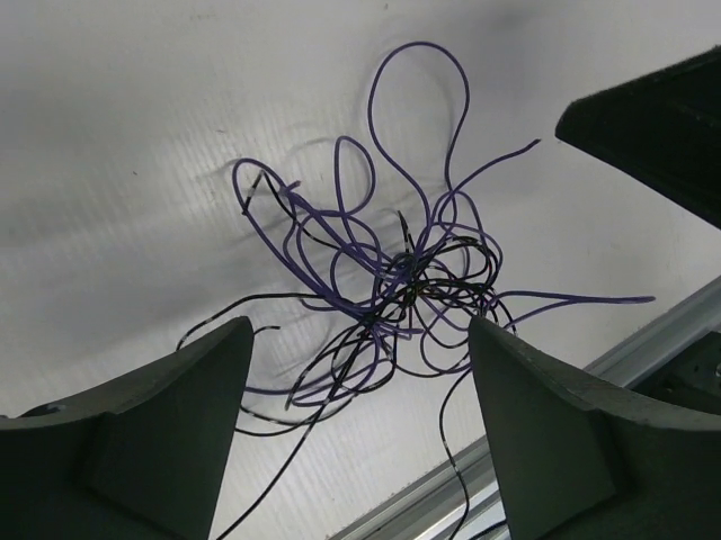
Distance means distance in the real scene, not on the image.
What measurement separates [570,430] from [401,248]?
15.7 cm

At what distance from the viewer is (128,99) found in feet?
0.548

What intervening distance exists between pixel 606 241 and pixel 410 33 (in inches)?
7.72

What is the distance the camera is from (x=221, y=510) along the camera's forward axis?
0.217 m

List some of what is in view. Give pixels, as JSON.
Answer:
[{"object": "cables", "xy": [393, 281]}]

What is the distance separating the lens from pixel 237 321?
0.142m

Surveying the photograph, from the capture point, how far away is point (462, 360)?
0.868 feet

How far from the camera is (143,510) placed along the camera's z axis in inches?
3.24

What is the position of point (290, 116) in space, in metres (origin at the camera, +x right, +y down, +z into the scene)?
(-0.026, -0.073, 0.193)

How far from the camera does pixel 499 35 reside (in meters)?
0.228

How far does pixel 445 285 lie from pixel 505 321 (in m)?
0.058

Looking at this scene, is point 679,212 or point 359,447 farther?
point 679,212

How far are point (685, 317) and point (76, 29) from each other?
0.464 m

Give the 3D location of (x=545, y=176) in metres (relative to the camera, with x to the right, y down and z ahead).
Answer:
(0.119, -0.065, 0.261)

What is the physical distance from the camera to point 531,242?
265 millimetres

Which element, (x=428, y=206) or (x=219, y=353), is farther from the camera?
(x=428, y=206)

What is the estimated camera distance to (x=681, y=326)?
0.373m
